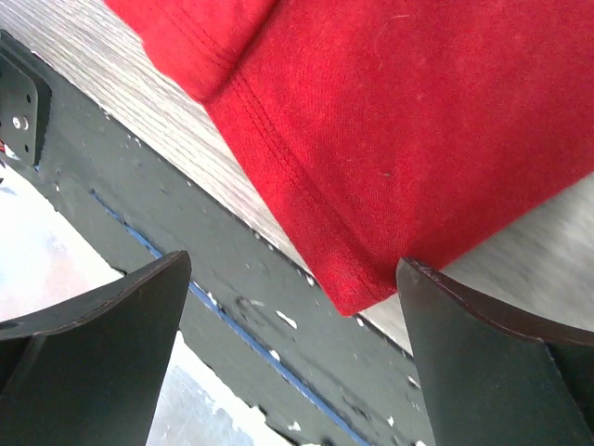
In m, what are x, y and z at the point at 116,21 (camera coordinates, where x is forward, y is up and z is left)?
(0.205, 0.114, 0.104)

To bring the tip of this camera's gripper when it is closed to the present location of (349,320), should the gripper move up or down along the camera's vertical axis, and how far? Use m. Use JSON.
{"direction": "down", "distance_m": 0.029}

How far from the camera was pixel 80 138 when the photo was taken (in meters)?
0.25

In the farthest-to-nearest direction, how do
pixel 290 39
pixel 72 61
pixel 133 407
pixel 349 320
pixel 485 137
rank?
pixel 72 61, pixel 349 320, pixel 290 39, pixel 485 137, pixel 133 407

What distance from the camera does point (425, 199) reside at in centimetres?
13.6

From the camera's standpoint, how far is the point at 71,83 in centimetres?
24.1

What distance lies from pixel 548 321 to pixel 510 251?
0.05 meters

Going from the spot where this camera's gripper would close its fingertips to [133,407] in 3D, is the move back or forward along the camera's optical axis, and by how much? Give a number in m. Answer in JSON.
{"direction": "back", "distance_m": 0.048}

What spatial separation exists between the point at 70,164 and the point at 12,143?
0.07 m

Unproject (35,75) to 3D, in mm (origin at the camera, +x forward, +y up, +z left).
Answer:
(256, 104, 187)

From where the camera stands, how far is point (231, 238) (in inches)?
7.88

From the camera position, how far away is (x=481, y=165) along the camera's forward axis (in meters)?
0.13

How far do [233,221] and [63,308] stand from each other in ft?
0.37

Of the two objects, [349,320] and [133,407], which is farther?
[349,320]

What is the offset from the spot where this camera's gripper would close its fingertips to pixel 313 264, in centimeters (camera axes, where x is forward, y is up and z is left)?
(1.4, -0.1, -0.9)

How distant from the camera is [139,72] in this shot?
20.5 centimetres

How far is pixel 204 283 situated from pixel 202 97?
110 millimetres

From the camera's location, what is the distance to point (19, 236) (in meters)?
0.34

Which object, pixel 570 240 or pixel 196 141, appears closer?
pixel 570 240

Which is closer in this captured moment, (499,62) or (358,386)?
(499,62)

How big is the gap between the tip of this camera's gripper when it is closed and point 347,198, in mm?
36

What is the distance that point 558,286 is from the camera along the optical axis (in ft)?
0.41

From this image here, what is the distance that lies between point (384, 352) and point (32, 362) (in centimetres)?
14.1

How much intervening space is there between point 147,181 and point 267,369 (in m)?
0.14

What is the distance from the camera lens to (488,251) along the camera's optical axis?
13.4cm

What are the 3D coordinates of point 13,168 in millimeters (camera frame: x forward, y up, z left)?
(312, 47, 248)

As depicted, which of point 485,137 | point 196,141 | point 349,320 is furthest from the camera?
point 196,141
